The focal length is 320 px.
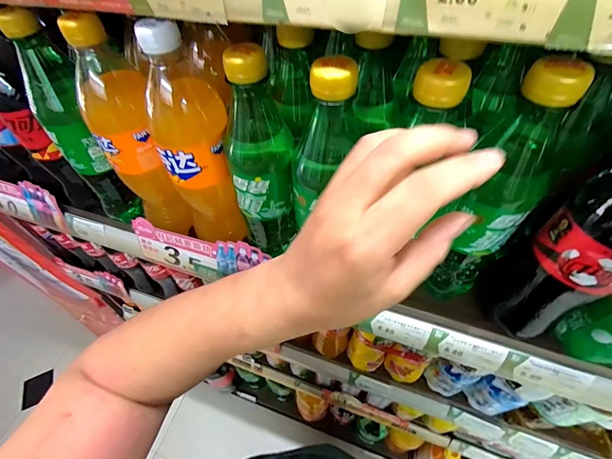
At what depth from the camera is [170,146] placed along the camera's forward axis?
26.3 centimetres

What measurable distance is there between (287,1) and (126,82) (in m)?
0.18

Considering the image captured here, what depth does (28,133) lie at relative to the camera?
32.5 centimetres

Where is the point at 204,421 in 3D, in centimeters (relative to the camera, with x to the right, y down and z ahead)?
(-41.3, 77.0, 128.2)

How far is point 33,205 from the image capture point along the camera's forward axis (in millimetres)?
448

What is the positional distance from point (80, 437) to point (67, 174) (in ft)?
1.04

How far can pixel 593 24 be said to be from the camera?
0.479ft

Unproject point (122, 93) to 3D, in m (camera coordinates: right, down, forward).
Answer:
(-0.167, -0.124, 0.274)

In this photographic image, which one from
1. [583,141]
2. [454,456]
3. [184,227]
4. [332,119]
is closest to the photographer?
[332,119]

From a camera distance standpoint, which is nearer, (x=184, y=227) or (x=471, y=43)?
(x=471, y=43)

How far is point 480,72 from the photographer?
0.932 ft

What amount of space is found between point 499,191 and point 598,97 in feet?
0.30

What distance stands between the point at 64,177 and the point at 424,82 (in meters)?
0.43

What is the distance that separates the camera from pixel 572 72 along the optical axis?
0.588ft

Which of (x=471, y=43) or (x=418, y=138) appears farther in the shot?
(x=471, y=43)

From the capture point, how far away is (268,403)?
3.680ft

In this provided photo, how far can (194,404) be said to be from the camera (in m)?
1.27

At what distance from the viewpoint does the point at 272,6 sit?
178 millimetres

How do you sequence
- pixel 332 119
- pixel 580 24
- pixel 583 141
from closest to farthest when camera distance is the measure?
pixel 580 24 < pixel 332 119 < pixel 583 141

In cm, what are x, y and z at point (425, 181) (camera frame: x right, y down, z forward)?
(5.1, -2.1, 14.0)

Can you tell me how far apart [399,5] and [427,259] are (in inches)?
5.16

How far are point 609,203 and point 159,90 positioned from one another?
320 millimetres

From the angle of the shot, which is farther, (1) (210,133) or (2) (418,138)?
(1) (210,133)
